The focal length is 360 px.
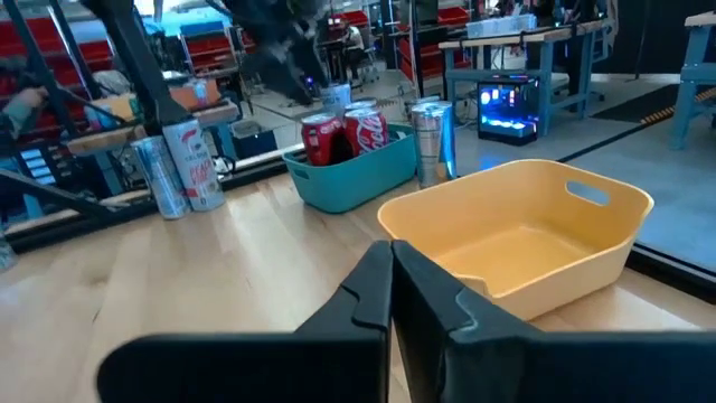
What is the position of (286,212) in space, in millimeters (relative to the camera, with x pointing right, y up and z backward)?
(-112, -20, -577)

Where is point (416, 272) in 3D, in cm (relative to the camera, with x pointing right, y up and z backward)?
(1.4, -1.7, -8.4)

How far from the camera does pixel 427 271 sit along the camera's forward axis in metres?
0.084

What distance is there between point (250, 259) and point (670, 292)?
16.88 inches

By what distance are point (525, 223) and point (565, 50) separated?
3.736 meters

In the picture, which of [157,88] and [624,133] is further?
[624,133]

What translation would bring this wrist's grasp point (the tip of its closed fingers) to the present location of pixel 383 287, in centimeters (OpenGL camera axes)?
(-0.5, 0.0, 3.3)

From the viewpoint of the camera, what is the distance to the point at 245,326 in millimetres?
349

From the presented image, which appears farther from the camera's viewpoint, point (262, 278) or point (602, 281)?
point (262, 278)

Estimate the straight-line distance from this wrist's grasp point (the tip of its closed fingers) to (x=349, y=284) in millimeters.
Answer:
35

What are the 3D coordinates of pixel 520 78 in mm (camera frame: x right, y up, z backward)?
(1368, 1010, -3031)

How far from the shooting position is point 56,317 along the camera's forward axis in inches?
16.35

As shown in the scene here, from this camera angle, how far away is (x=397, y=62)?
16.124ft

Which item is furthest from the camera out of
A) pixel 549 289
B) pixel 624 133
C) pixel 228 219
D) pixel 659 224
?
pixel 624 133

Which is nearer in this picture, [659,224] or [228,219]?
[228,219]

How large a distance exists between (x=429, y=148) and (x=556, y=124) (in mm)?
3537

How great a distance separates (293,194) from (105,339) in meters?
0.348

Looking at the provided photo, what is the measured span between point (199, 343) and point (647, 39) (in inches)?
206.77

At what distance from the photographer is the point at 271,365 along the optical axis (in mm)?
35

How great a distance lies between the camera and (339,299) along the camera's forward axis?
0.070 metres

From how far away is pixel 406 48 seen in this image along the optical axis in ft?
15.036

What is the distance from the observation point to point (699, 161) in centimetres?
229.5

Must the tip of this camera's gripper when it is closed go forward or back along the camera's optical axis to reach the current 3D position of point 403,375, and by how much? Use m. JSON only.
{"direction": "forward", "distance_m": 0.163}

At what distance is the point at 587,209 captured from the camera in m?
0.349

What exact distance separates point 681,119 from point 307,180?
303.1 centimetres

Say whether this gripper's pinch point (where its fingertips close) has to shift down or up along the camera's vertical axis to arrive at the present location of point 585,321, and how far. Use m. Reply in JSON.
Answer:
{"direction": "down", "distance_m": 0.078}

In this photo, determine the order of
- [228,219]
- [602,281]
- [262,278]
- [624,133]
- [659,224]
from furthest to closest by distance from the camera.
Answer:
[624,133] > [659,224] > [228,219] > [262,278] > [602,281]
